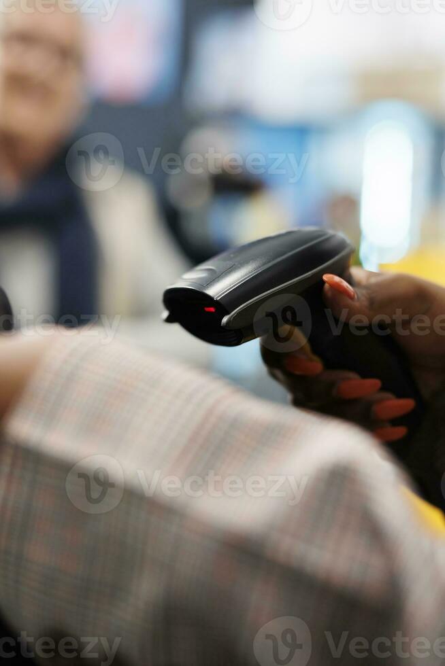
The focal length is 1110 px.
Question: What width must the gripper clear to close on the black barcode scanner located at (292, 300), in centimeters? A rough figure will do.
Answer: About 6 centimeters.

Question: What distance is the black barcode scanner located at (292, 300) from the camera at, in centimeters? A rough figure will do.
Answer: About 54 centimeters.

